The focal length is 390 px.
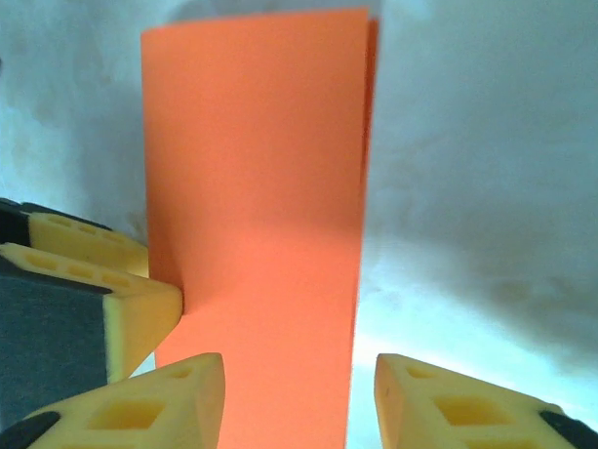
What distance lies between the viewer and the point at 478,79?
101 mm

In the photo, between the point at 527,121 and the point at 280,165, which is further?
the point at 280,165

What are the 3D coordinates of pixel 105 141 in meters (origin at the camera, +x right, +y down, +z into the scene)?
(-0.100, -0.043, 0.197)

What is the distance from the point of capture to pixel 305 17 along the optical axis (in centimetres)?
11.9

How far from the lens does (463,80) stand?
0.337ft

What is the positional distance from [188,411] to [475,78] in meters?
0.103

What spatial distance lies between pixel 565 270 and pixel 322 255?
0.068 metres

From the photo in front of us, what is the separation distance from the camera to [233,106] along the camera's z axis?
13.3 cm

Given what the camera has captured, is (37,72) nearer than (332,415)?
No

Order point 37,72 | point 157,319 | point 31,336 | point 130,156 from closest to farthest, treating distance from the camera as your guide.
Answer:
point 31,336 → point 157,319 → point 130,156 → point 37,72

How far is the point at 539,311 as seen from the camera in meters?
0.101

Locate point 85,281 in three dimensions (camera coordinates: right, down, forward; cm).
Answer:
(-6.9, 1.8, 12.3)

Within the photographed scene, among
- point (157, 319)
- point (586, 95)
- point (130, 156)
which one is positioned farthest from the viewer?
point (130, 156)

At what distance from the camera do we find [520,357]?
106 millimetres

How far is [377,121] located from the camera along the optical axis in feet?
0.385

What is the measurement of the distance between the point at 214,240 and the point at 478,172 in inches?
3.74

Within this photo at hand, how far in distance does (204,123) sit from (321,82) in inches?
1.88

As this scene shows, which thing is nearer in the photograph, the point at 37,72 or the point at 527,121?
the point at 527,121

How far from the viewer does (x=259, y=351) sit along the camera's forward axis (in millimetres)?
149

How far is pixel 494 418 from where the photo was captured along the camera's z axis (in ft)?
0.220

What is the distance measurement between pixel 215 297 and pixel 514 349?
0.105m

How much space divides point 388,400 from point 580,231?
0.063 metres

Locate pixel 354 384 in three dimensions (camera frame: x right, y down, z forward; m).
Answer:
(0.020, 0.057, 0.137)
